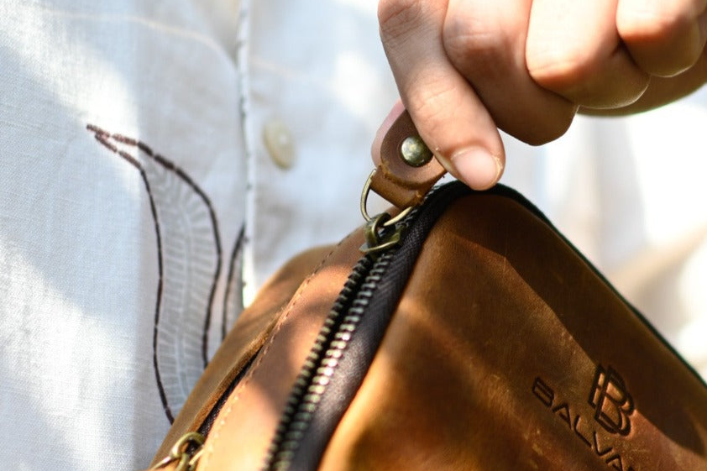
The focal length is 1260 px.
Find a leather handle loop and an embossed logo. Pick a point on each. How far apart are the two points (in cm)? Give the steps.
Leather handle loop: pixel (399, 169), depth ≈ 31.3 cm
Embossed logo: pixel (603, 427), depth ≈ 33.2 cm
Offset across the image ≈ 8.4 cm
Depth offset = 33.2 - 31.3 = 1.9 cm
Distance = sqrt(offset across the image^2 + depth offset^2) = sqrt(8.4^2 + 1.9^2) = 8.6 cm
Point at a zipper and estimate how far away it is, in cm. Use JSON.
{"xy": [327, 382], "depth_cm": 29.0}
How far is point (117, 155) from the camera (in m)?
0.338
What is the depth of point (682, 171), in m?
0.448
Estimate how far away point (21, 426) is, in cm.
31.5
